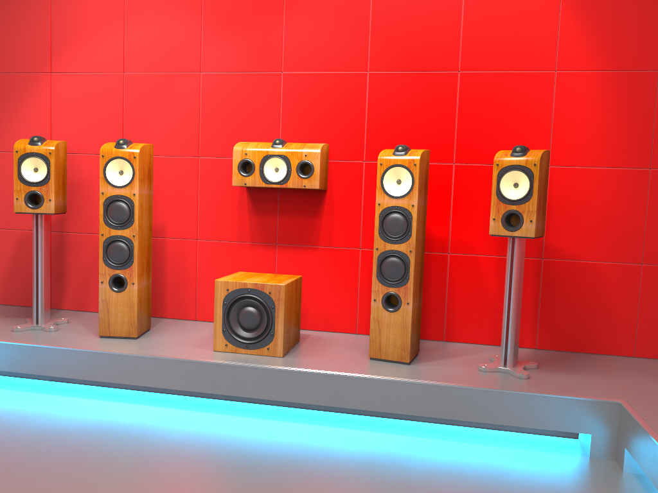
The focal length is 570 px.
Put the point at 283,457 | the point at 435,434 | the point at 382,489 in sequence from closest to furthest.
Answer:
1. the point at 382,489
2. the point at 283,457
3. the point at 435,434

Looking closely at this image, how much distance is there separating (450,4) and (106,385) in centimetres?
275

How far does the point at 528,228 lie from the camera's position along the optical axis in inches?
100

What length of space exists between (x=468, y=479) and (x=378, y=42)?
2.28m

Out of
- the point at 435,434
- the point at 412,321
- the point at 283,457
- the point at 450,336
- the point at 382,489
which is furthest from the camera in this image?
the point at 450,336

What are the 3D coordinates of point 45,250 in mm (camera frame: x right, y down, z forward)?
(-1568, 23, 3157)

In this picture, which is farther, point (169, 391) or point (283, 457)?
point (169, 391)

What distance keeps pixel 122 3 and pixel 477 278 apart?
2.67 meters

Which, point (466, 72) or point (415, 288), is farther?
point (466, 72)

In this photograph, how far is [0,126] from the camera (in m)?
3.67

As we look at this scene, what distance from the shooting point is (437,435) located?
253 cm

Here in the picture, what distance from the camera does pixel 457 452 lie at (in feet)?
7.76

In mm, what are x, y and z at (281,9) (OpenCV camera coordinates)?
(-271, -1361, 3266)

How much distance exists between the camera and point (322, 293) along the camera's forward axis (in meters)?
3.34

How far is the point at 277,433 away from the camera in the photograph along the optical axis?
2483 millimetres

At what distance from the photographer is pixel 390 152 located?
2734mm

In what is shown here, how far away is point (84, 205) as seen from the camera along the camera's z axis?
359cm

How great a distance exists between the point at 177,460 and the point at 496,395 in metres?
1.33

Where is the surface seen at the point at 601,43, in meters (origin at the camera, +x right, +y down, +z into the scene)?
(1.42, -1.06, 2.96)

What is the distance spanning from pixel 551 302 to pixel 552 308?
0.04m

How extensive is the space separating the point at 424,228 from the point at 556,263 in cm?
81

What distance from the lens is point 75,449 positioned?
226 centimetres

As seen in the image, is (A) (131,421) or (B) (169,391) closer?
(A) (131,421)
